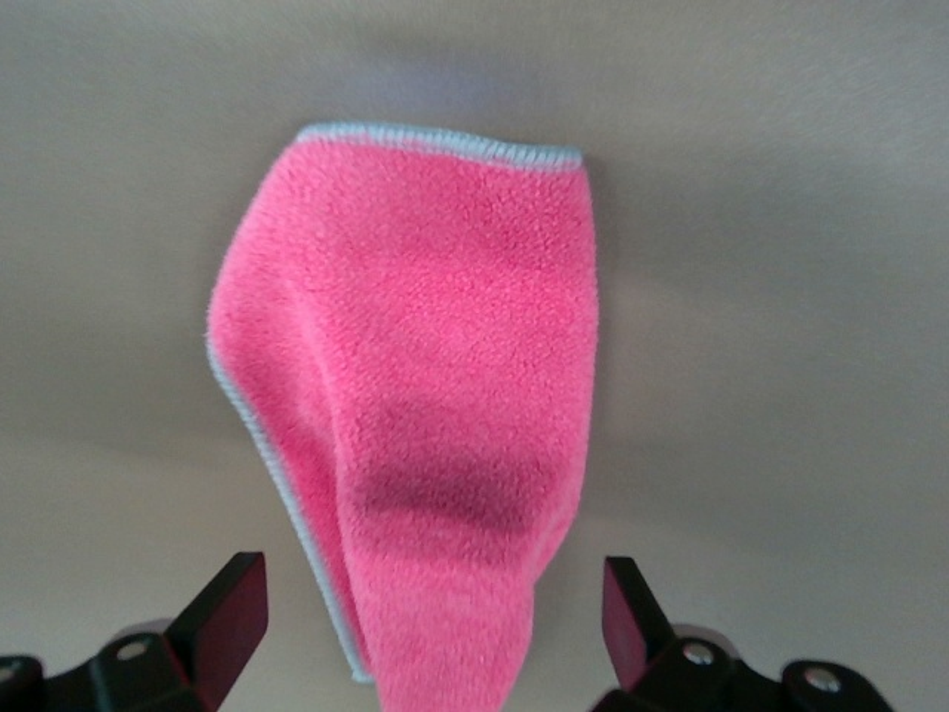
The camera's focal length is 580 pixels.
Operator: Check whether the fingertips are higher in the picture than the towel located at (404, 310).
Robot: no
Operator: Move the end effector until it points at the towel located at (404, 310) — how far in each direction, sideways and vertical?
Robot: 1.1 cm left / 7.3 cm up
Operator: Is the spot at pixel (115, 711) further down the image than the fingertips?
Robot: yes
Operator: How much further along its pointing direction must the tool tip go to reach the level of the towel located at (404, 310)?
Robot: 1.2 cm
